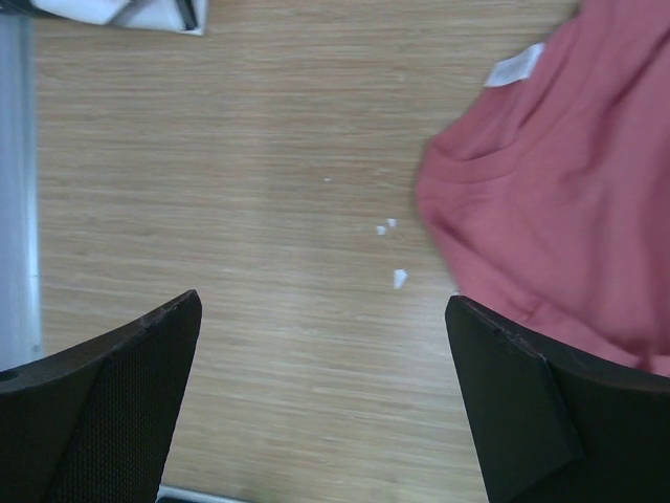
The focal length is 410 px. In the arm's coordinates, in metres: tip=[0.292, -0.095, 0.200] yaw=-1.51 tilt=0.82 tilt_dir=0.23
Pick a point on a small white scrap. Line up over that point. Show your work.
Small white scrap: at (401, 275)
Going straight down, the gripper lands at: (370, 260)
Error right in the picture ~ 0.025 m
Error up in the picture ~ -0.011 m
Picture right, in the arm's axes = (cos(yaw), sin(yaw)) = (cos(-1.51), sin(-1.51)) = (0.061, -0.998)
Picture up, in the arm's axes = (-sin(yaw), cos(yaw)) = (0.998, 0.061)
Move = error right * picture right + error up * picture up = 0.025 * (0.061, -0.998) + (-0.011) * (0.998, 0.061) = (-0.009, -0.026) m
Target = tip + move = (0.292, -0.095) + (-0.009, -0.026) = (0.283, -0.121) m
Distance to move = sqrt((-0.009)**2 + (-0.026)**2) = 0.028 m
Lined up before moving (within 0.02 m)? 0.028 >= 0.02, so no
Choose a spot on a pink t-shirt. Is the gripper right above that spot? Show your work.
Pink t-shirt: at (542, 189)
Going straight down, the gripper lands at: (370, 260)
Error right in the picture ~ 0.129 m
Error up in the picture ~ 0.056 m
Picture right, in the arm's axes = (cos(yaw), sin(yaw)) = (cos(-1.51), sin(-1.51)) = (0.061, -0.998)
Picture up, in the arm's axes = (-sin(yaw), cos(yaw)) = (0.998, 0.061)
Move = error right * picture right + error up * picture up = 0.129 * (0.061, -0.998) + 0.056 * (0.998, 0.061) = (0.064, -0.125) m
Target = tip + move = (0.292, -0.095) + (0.064, -0.125) = (0.356, -0.220) m
Distance to move = sqrt(0.064**2 + (-0.125)**2) = 0.140 m
Lined up (within 0.02 m)? 0.140 >= 0.02, so no
